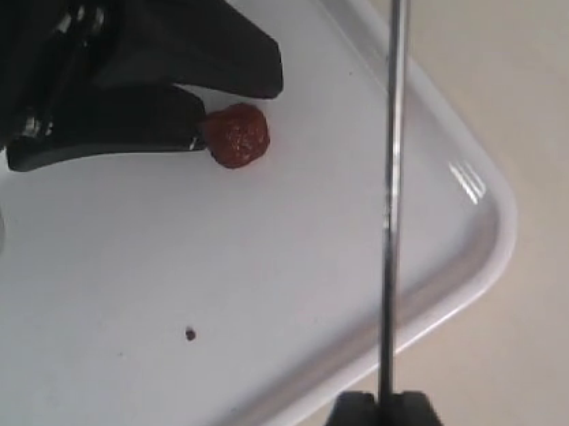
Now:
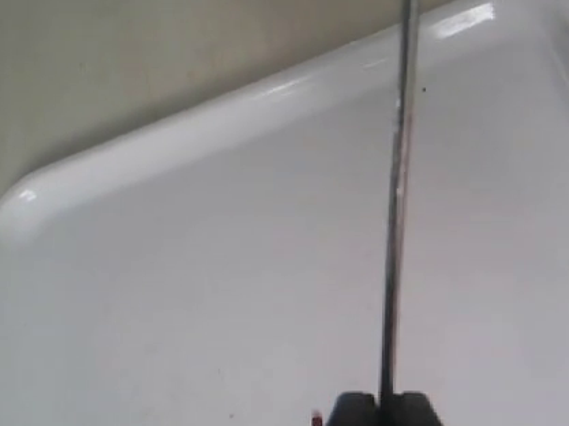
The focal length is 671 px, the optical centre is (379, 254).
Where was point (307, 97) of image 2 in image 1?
hidden
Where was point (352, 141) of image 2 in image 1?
hidden
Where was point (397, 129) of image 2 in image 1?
hidden
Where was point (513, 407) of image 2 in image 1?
[336, 269]
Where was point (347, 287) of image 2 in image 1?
[188, 220]
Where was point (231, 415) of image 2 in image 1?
[119, 352]
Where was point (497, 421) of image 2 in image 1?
[327, 283]
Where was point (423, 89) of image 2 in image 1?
hidden
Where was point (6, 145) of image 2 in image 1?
out of view
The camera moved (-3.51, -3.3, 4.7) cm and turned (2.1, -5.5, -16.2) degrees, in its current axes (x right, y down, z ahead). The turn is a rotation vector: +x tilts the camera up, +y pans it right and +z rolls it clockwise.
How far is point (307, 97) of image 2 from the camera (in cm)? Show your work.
Same point in image 1: hidden, so can't triangulate
Depth ≈ 27.2 cm
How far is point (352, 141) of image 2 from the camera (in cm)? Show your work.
Same point in image 1: hidden, so can't triangulate
Depth ≈ 26.1 cm
